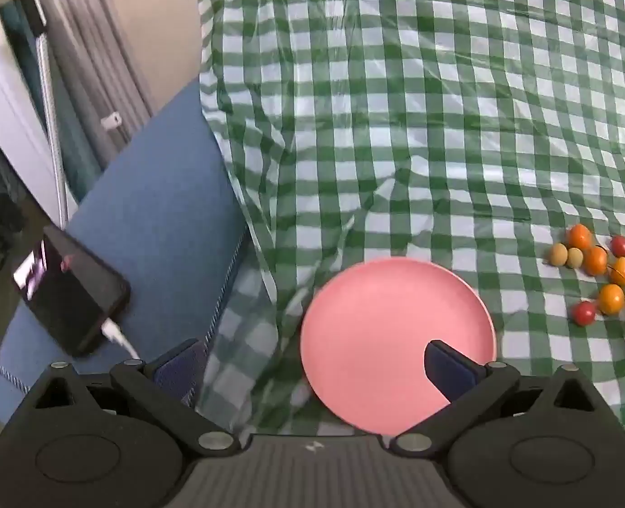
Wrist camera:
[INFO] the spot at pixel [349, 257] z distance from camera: 42.2 centimeters.
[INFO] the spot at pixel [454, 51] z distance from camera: 45.1 centimeters.
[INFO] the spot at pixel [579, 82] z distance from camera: 40.4 centimeters.
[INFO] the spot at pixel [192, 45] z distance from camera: 72.9 centimeters.
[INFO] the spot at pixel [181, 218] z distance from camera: 31.8 centimeters.
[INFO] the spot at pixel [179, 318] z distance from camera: 28.0 centimeters.
